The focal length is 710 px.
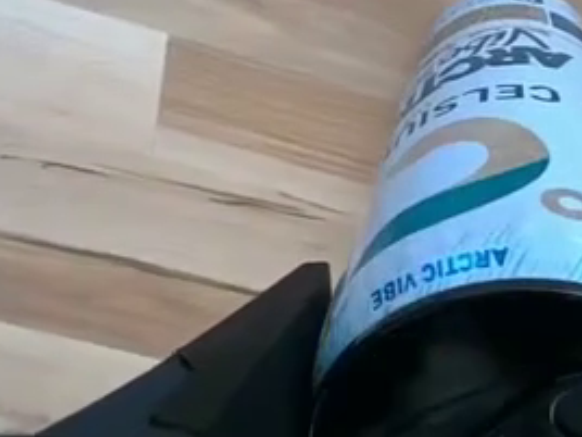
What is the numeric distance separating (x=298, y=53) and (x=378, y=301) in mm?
160

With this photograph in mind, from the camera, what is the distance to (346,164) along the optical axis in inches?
9.63

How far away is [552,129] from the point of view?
0.10 metres

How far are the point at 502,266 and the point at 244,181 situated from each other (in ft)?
0.61

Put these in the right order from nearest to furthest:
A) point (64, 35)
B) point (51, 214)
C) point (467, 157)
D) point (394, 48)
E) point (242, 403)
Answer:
point (242, 403)
point (467, 157)
point (394, 48)
point (64, 35)
point (51, 214)

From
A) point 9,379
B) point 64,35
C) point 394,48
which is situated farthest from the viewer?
point 9,379

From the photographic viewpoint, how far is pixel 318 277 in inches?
4.09

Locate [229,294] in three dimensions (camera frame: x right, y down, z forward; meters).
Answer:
(-0.021, 0.028, 0.282)

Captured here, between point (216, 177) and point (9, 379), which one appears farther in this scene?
point (9, 379)

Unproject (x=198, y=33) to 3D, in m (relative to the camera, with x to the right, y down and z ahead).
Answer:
(-0.028, -0.059, 0.233)

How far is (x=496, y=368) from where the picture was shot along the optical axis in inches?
3.03

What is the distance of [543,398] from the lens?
0.08 metres

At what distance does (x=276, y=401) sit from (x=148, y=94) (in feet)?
0.60

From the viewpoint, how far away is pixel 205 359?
0.255 feet

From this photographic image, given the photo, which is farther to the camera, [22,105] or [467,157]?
[22,105]

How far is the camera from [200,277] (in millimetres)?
280

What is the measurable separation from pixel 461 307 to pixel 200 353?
0.092 feet

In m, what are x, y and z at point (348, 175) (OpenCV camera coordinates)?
(0.020, -0.015, 0.246)

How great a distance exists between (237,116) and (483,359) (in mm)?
179

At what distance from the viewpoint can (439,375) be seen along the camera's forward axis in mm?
79

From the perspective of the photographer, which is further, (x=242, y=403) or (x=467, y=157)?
(x=467, y=157)

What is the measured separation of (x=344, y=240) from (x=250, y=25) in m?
0.08

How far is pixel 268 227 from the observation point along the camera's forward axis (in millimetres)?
263
